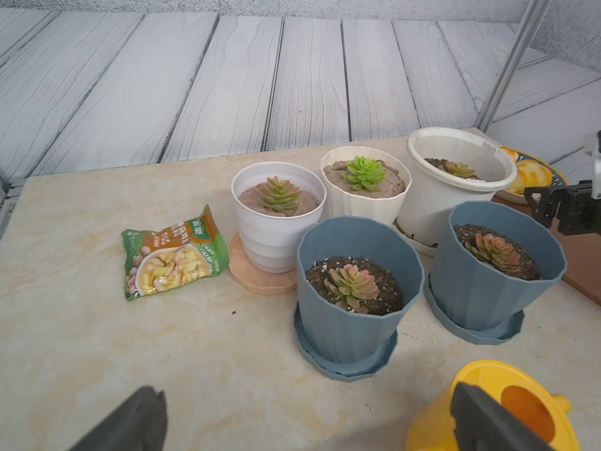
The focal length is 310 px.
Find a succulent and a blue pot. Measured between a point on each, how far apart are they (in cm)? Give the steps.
Succulent: at (351, 284), depth ≈ 35.0 cm
Blue pot: at (477, 296), depth ≈ 37.3 cm
Difference in the image plane ≈ 15.6 cm
Depth difference = 37.3 − 35.0 = 2.3 cm
Total distance = √(difference in the image plane² + depth difference²) = √(15.6² + 2.3²) = 15.8 cm
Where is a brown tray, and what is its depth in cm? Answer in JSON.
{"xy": [590, 274], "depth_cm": 51.9}
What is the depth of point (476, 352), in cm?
40.6
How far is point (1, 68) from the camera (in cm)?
48.5
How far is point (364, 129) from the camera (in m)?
0.819
